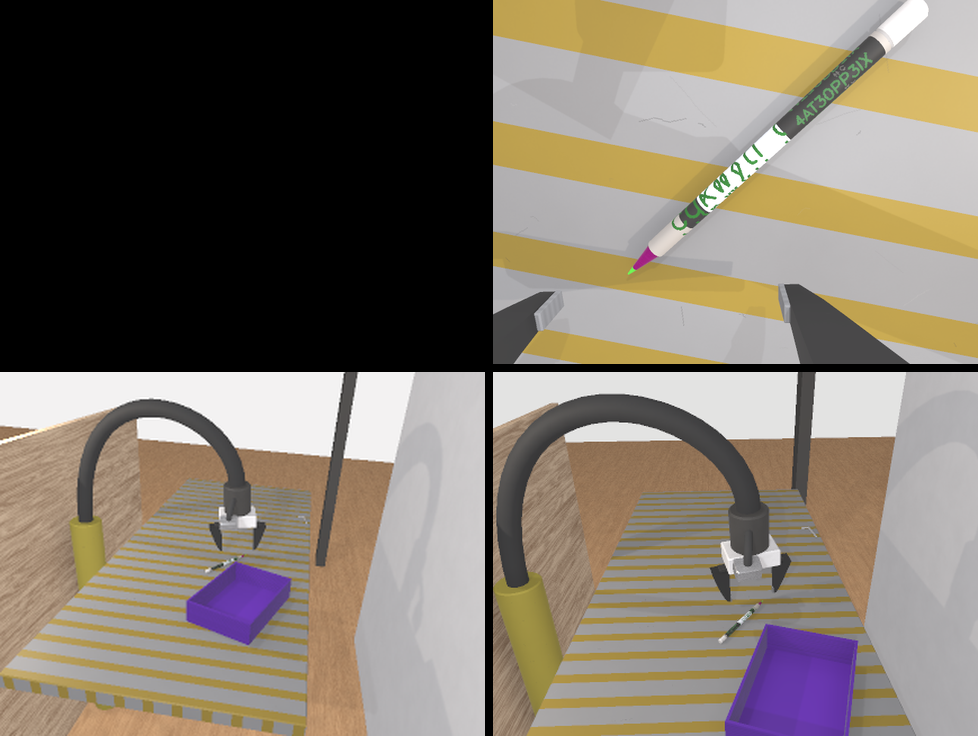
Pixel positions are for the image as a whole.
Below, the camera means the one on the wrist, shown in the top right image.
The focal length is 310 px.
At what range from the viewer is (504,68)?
0.112m

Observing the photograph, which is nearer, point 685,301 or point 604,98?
point 604,98

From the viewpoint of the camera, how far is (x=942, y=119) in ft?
0.361

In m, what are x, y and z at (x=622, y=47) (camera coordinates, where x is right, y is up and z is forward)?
(-0.039, 0.046, 0.108)

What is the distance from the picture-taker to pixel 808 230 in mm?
126

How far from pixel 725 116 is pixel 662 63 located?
0.028 m

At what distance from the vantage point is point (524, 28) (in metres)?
0.107

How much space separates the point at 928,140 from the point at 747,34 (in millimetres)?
74

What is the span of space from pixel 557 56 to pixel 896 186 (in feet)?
0.432

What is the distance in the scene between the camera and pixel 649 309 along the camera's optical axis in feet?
0.466

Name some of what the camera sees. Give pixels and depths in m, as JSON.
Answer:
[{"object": "pen", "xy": [788, 126], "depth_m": 0.106}]

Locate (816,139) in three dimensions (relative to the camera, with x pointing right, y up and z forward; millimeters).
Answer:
(29, 15, 114)

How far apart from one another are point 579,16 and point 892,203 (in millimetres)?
130

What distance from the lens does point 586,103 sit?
114mm

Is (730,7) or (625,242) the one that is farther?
(625,242)

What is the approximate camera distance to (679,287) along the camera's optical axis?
13.7 cm

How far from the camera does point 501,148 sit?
0.121 meters
